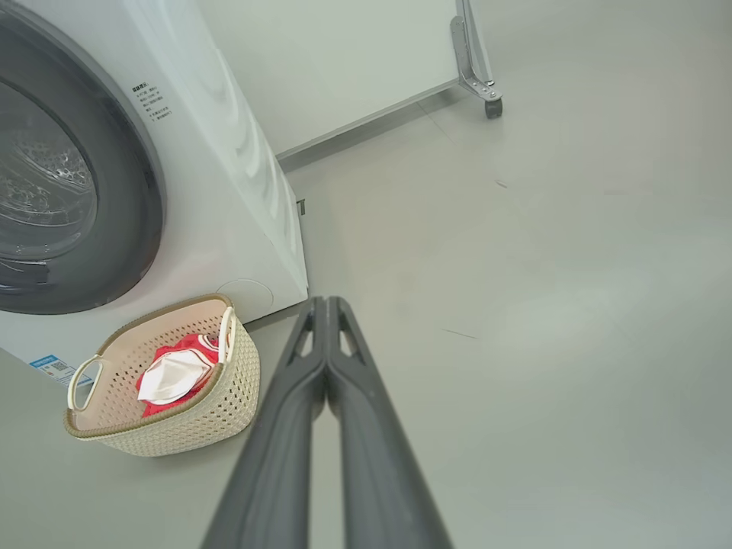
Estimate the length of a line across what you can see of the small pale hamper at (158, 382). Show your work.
Physical size ≈ 24.8 cm
Edge pixels: (137, 319), (182, 451)
Size in pixels = √((182 − 137)² + (451 − 319)²) = 139 px
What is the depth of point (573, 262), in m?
0.59
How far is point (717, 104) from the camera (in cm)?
69.4
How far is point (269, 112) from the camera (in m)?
1.03
